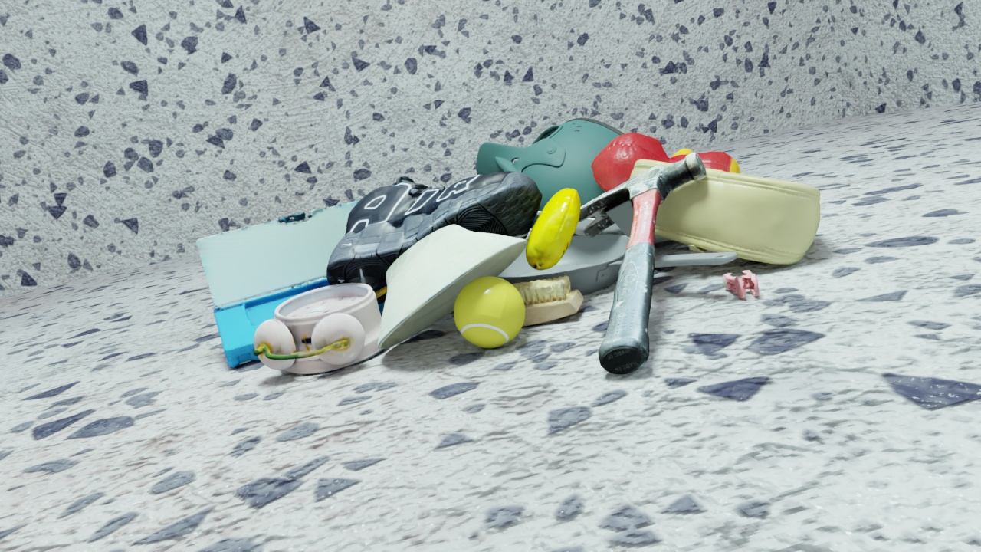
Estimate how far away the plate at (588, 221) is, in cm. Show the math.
Opposite edges: (538, 211), (669, 240)
Actual span parallel to the image plane ≈ 18.9 cm
Apparent span = √((669 − 538)² + (240 − 211)²) = 134 px
Focal length ≈ 700 px
Depth = focal length × actual span / apparent span = 700 × 18.9 / 134 = 98.7 cm
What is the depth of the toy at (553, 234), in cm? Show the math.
Opposite edges: (573, 188), (534, 268)
Actual span parallel to the image plane ≈ 9.3 cm
Apparent span = √((573 − 534)² + (268 − 188)²) = 89 px
Depth = focal length × actual span / apparent span = 700 × 9.3 / 89 = 73.1 cm
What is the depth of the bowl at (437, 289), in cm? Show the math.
Opposite edges: (380, 349), (520, 237)
Actual span parallel to the image plane ≈ 17.5 cm
Apparent span = √((520 − 380)² + (349 − 237)²) = 179 px
Depth = focal length × actual span / apparent span = 700 × 17.5 / 179 = 68.4 cm
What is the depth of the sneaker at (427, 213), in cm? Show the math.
Opposite edges: (326, 266), (537, 185)
Actual span parallel to the image plane ≈ 25.5 cm
Apparent span = √((537 − 326)² + (266 − 185)²) = 226 px
Depth = focal length × actual span / apparent span = 700 × 25.5 / 226 = 79.0 cm
